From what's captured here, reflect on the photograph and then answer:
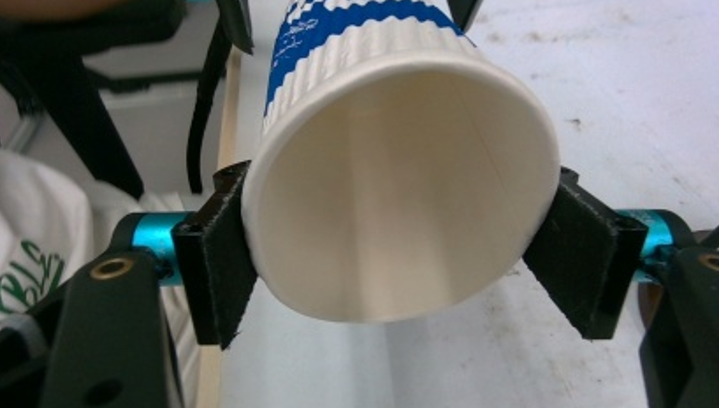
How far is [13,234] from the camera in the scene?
0.769ft

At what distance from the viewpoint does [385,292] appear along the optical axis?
0.337 ft

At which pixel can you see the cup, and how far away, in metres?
(392, 196), 0.117 metres

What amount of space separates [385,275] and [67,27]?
15.38 inches

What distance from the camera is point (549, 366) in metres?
0.184

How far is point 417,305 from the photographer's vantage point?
0.102 metres

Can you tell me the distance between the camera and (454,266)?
0.102 meters

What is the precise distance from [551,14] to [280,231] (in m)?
0.414

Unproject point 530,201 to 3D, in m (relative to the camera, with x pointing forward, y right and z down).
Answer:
(0.087, 0.039, -0.001)

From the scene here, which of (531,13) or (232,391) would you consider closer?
(232,391)

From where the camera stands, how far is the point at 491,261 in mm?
98

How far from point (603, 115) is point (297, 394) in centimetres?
28.9

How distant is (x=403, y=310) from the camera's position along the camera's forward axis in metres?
0.102

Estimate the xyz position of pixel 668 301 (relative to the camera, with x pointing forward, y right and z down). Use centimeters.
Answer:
(6.6, 5.4, 1.7)

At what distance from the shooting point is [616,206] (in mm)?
238

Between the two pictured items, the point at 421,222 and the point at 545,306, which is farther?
the point at 545,306

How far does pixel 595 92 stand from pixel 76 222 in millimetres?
413

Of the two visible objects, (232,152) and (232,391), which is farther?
(232,152)
